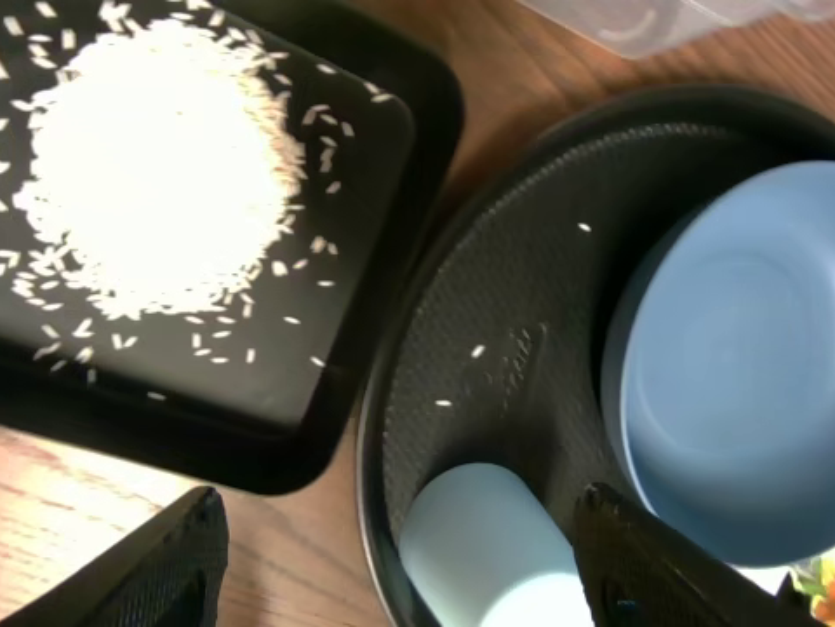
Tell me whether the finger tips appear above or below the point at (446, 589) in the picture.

Above.

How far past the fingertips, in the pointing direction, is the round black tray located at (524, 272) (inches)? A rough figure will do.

7 inches.

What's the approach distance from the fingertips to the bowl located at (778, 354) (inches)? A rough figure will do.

8 inches.

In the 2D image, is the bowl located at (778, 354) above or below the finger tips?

Above.

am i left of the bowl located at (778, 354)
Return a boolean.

True

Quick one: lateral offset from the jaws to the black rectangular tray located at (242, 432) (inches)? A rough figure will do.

3 inches left.

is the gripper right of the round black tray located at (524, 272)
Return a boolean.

False

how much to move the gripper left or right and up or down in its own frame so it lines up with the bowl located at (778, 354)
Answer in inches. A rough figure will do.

8 inches right, then 4 inches down.

